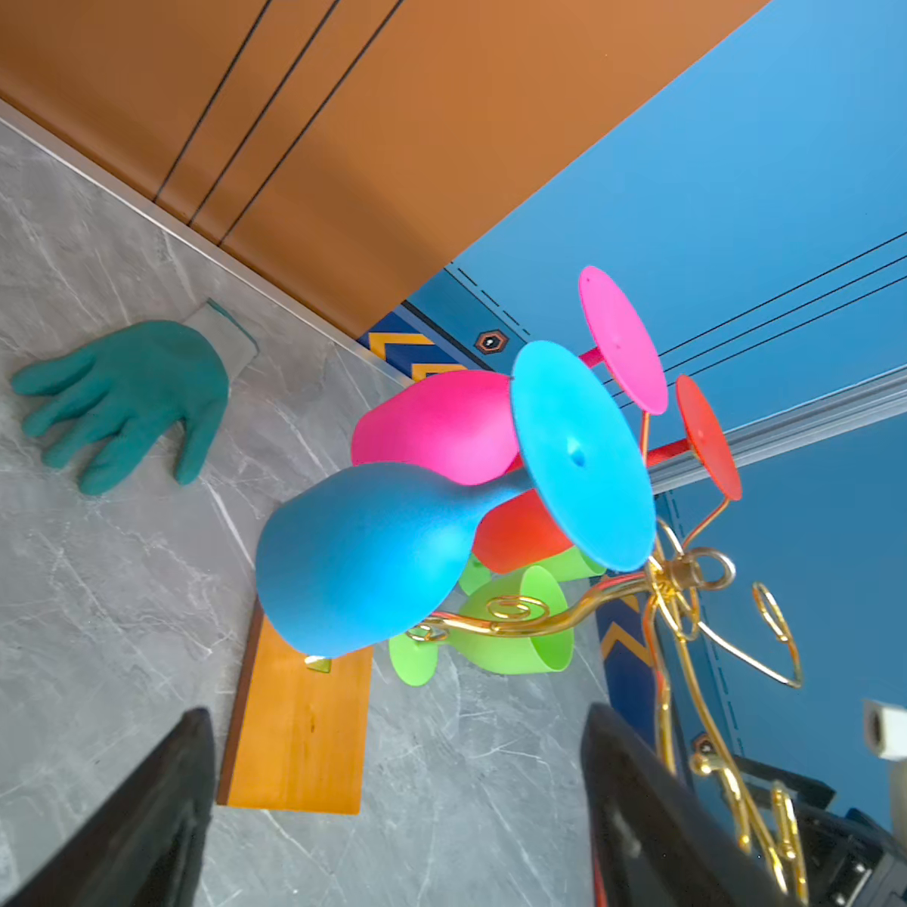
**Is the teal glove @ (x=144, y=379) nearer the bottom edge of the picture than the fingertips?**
No.

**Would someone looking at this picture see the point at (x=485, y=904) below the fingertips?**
Yes.

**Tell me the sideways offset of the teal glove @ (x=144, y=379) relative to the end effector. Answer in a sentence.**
The lateral move that lines the hand up with the teal glove @ (x=144, y=379) is 0.204 m to the left.

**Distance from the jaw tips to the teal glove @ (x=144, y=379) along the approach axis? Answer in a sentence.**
To be level with the teal glove @ (x=144, y=379), the gripper must still advance 0.334 m.

